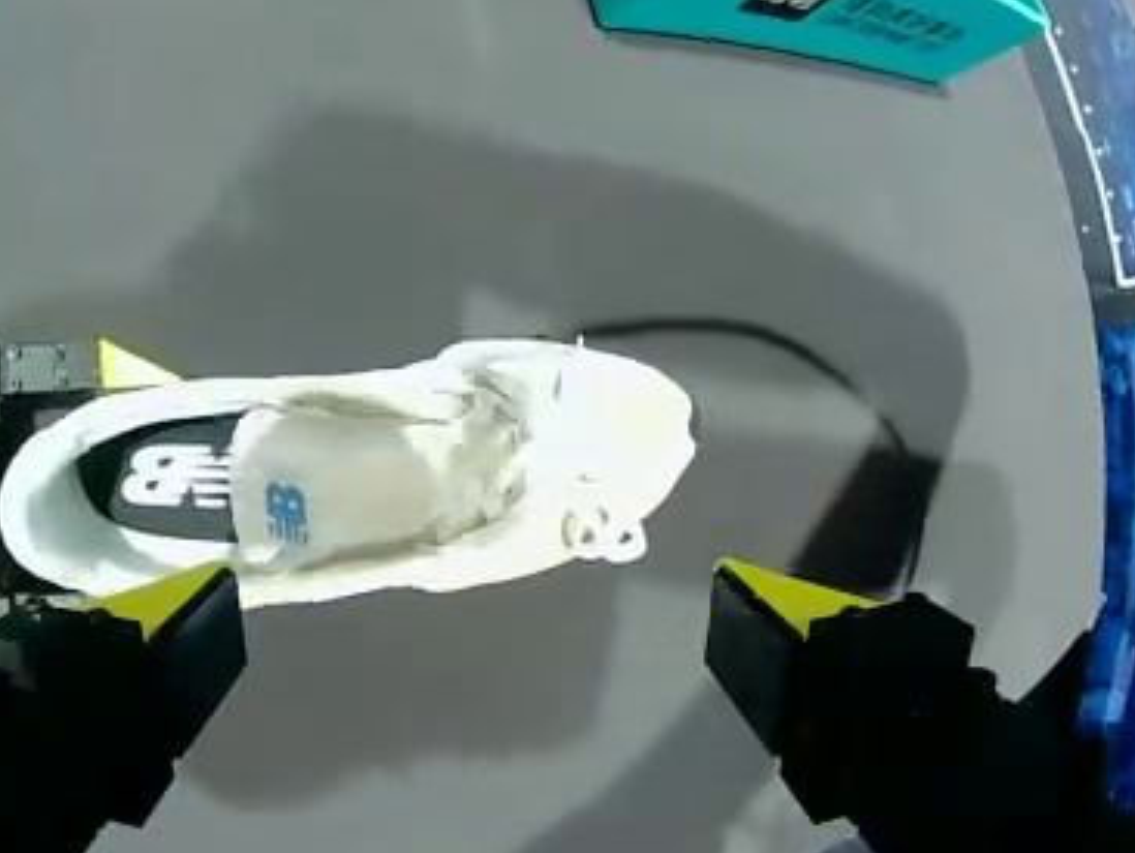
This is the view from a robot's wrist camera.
Query: Would the white shoe tongue at <327, 485> go between two walls 3 centimetres apart?
Result: no
Query: From this vantage point, how far off is the black insole at <156, 479> (centimetres)? Just the number.
Result: 24.1
Query: What's the depth of the white shoe tongue at <327, 485> in this frame (centimetres)? Just the number.
Result: 22.1
